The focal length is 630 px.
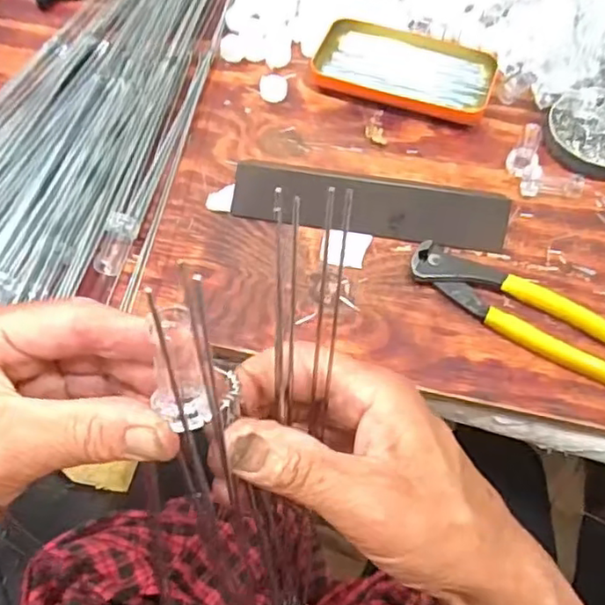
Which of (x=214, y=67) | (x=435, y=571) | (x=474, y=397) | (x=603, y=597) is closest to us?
(x=435, y=571)

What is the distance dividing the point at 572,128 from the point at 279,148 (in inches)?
8.99

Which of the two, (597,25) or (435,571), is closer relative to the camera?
(435,571)

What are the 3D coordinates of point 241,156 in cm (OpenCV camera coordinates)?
(-4.8, -11.5, 49.4)

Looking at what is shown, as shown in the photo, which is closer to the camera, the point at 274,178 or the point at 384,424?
the point at 384,424

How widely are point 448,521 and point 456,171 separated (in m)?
0.321

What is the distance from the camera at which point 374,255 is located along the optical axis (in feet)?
1.458

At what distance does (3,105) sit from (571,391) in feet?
1.492

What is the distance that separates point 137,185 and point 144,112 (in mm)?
62

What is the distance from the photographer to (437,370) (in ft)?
1.324

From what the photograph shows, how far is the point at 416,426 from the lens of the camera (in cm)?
23.8

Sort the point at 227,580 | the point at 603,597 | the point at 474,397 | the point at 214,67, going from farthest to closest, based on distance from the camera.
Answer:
the point at 603,597
the point at 214,67
the point at 227,580
the point at 474,397

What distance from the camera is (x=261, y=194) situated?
46.2 centimetres

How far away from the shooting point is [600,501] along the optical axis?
3.448 feet

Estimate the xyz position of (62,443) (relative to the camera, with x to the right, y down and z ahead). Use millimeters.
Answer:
(-81, 48, 214)

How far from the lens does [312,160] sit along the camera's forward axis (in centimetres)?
48.7

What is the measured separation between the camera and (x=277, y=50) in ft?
1.785

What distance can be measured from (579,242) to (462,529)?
296 mm

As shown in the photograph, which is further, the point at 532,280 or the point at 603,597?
the point at 603,597

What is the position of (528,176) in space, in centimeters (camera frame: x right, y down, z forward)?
(16.5, -9.2, 46.3)

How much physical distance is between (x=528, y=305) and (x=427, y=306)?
67mm

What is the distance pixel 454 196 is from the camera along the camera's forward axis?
44.6 cm

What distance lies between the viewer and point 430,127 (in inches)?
19.87
